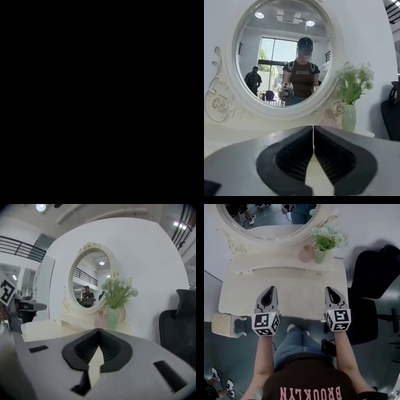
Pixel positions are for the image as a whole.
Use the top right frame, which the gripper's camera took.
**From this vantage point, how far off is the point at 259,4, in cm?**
32.2 centimeters

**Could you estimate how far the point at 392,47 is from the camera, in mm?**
556 millimeters

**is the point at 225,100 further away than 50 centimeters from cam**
no

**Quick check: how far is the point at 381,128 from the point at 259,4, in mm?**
1068 millimeters

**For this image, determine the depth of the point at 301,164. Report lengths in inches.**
3.7 inches

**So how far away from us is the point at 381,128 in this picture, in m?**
0.585 meters

